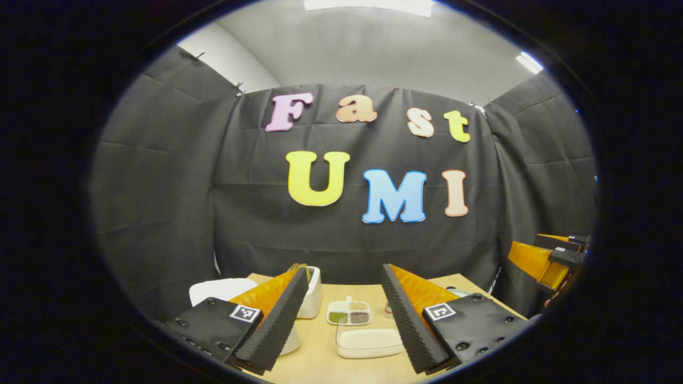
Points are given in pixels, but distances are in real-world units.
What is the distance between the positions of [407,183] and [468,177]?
17.80 inches

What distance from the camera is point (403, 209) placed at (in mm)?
893

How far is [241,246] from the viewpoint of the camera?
869mm

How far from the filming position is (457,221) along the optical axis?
858 mm

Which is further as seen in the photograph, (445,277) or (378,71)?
(378,71)

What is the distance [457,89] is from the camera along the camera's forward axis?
65.61 inches

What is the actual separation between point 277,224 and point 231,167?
51.4 centimetres

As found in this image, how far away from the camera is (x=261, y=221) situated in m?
0.89

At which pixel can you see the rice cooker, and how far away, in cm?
[224,290], 37.1 cm

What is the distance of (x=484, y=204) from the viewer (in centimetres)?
82.6

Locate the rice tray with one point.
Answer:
(369, 342)

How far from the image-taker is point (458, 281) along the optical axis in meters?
0.68

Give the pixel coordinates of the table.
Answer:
(315, 362)

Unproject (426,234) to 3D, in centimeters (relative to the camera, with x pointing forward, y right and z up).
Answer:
(86.9, 48.2, -26.1)

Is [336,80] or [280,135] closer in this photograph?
[280,135]

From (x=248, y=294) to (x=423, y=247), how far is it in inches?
38.65

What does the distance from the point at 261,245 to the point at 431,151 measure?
119.6 centimetres

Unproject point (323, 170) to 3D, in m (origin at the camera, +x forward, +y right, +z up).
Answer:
(0.912, -0.104, 0.146)

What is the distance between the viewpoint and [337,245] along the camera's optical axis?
886 millimetres

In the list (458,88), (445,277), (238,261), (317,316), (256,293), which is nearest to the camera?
(256,293)
